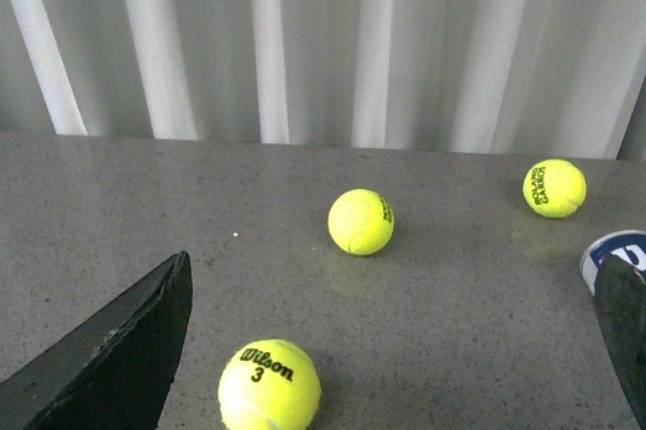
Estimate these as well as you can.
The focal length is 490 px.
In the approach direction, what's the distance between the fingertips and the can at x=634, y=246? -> 22 cm
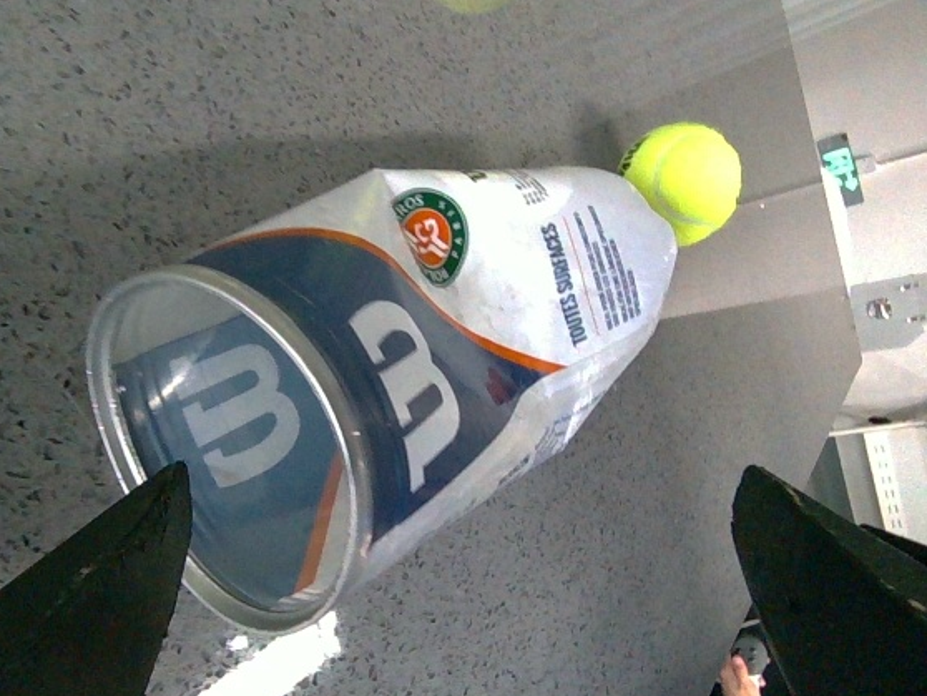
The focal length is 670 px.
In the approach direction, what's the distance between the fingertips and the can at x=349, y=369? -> 3 cm
